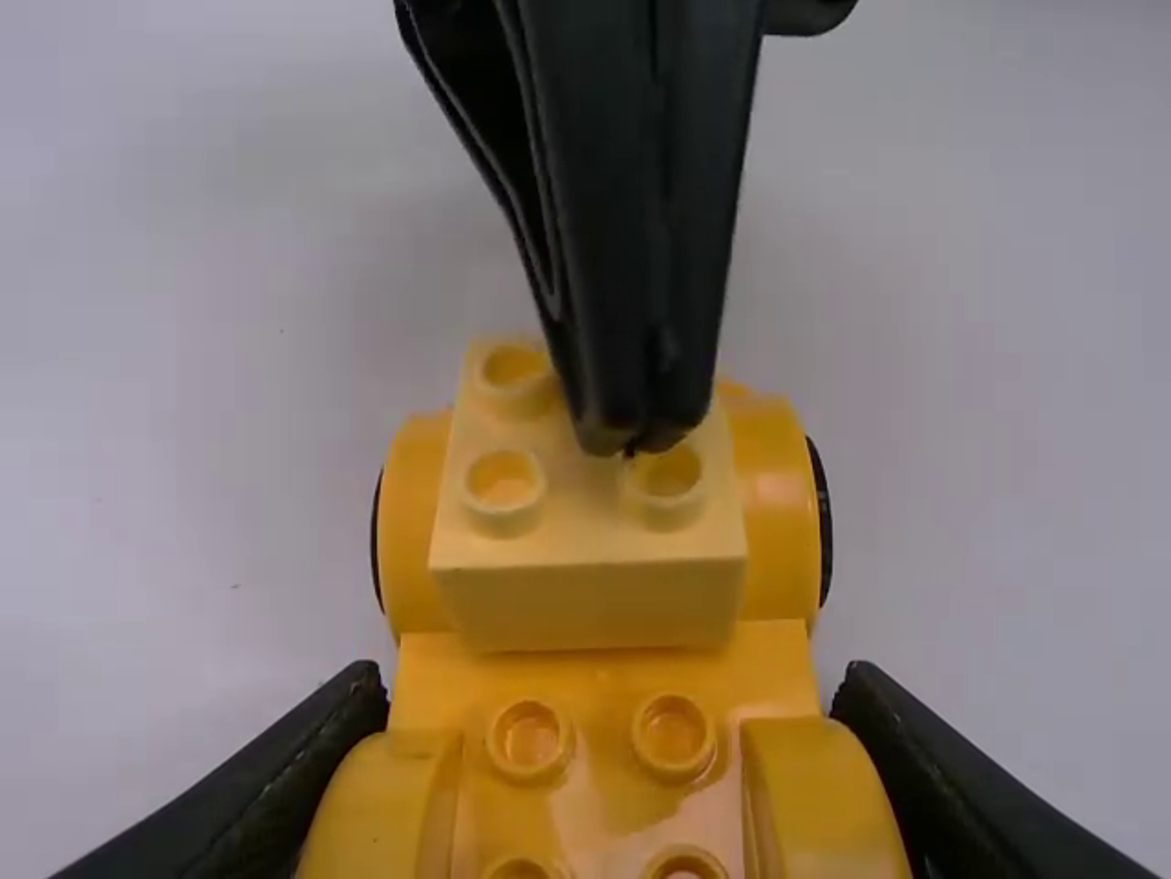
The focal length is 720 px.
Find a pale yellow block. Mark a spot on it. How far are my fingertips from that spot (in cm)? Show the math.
Where the fingertips would meet: pixel (604, 705), depth ≈ 9.5 cm
Pale yellow block: pixel (586, 597), depth ≈ 7.8 cm
Forward = object depth − fingertip depth = 7.8 − 9.5 = -1.7 cm
Right of the fingertips ≈ -0.2 cm
Down from the fingertips ≈ -1.8 cm
Distance = √(forward² + right² + down²) = √((-1.7)² + (-0.2)² + (-1.8)²) = 2.5 cm
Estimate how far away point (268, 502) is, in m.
0.126
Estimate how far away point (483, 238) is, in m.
0.171
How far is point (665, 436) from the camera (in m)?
0.067
